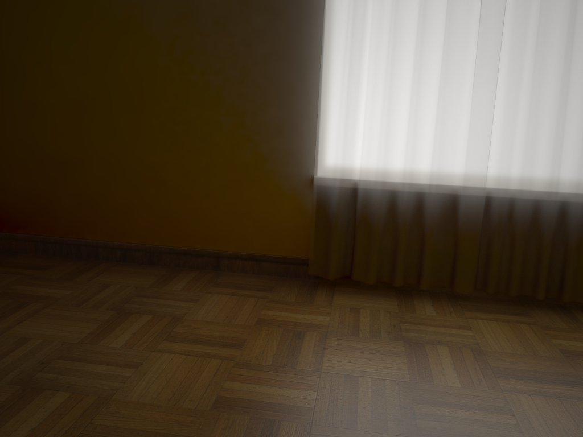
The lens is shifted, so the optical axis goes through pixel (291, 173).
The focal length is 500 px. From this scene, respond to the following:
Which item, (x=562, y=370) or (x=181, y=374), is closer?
(x=181, y=374)

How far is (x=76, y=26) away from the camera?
2332 mm

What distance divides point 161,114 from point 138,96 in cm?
14

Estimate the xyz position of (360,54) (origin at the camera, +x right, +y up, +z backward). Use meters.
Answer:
(0.29, 0.49, -2.09)

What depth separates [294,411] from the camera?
4.23 feet

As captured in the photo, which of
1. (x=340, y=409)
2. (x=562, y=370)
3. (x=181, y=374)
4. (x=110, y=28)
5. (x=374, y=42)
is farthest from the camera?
(x=110, y=28)

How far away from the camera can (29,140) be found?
95.8 inches

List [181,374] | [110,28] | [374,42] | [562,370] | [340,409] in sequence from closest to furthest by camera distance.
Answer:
[340,409] < [181,374] < [562,370] < [374,42] < [110,28]

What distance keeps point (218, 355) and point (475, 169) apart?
123 cm

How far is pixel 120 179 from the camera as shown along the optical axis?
2.39 metres

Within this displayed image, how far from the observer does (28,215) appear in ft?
8.15

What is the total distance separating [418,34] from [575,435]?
1438mm

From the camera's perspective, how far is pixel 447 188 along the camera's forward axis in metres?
2.10

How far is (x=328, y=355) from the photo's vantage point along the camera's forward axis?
1588mm

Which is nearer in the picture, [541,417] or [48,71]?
[541,417]

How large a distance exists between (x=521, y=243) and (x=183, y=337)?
54.2 inches

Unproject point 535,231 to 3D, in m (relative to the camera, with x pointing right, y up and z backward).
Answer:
(1.01, -0.24, -2.07)

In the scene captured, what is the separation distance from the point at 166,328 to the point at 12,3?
5.63 feet

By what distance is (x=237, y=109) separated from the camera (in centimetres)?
227

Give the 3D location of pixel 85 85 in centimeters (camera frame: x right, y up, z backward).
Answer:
(-97, 41, -236)

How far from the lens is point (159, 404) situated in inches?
50.9

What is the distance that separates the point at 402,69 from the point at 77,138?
1.53 m

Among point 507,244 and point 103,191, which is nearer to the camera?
point 507,244
